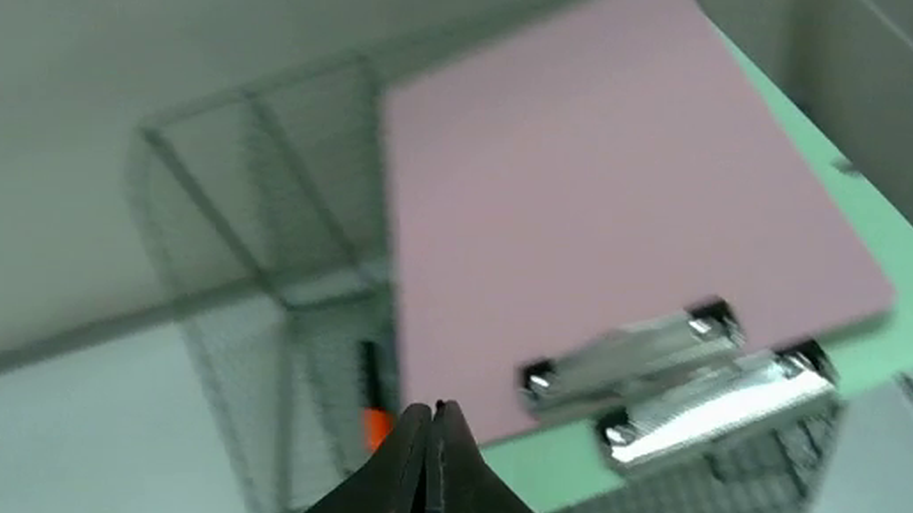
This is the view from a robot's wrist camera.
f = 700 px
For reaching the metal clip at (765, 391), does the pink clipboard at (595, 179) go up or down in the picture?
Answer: down
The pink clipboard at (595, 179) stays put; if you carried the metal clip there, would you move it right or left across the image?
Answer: left
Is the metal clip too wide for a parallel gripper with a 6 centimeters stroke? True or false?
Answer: false
